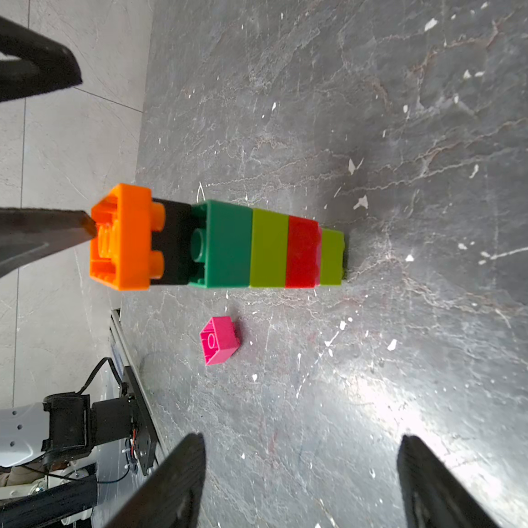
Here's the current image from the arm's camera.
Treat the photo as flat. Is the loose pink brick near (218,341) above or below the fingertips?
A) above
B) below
A
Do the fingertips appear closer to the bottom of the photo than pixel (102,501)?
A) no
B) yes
A
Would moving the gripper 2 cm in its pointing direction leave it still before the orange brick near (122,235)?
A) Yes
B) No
A
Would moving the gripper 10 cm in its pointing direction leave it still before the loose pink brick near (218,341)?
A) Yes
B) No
A
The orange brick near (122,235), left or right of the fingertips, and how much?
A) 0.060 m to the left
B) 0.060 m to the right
A
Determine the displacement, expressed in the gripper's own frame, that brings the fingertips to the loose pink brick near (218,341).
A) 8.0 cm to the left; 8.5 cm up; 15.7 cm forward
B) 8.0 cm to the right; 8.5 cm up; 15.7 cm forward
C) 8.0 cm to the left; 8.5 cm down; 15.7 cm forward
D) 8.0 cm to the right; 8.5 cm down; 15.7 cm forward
C
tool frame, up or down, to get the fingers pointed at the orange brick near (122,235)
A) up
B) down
A
